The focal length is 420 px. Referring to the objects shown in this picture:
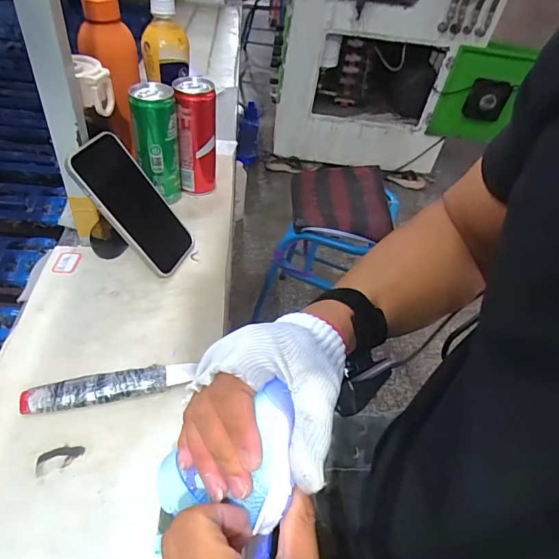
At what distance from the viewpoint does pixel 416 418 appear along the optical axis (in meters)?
0.36

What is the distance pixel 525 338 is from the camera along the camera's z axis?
215mm

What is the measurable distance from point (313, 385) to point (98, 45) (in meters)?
0.53

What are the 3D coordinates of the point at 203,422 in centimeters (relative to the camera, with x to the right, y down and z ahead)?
(-4.5, 8.5, 23.7)

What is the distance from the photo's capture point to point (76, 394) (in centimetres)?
35.4

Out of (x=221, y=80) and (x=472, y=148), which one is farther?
(x=472, y=148)

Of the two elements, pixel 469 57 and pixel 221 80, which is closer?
pixel 221 80

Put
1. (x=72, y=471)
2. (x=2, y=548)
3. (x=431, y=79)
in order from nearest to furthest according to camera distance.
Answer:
1. (x=2, y=548)
2. (x=72, y=471)
3. (x=431, y=79)

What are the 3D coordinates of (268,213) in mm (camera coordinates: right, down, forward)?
(-49, -268, 1757)

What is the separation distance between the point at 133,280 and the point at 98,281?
1.57 inches

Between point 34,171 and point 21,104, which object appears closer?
point 34,171

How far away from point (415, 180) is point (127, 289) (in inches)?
73.96

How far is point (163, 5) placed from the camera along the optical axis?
0.54 m

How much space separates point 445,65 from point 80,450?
6.326 feet

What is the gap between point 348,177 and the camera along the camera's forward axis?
3.712 ft

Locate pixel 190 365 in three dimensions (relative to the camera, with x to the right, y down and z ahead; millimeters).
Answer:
(-87, 84, 395)

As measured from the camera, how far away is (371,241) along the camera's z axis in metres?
0.99

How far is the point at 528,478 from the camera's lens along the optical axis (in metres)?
0.22

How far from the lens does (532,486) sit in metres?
0.21

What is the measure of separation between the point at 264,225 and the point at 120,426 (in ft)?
4.71

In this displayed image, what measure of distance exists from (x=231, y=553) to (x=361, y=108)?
2090mm

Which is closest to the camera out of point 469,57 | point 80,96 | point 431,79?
point 80,96

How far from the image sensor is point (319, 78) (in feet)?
6.08
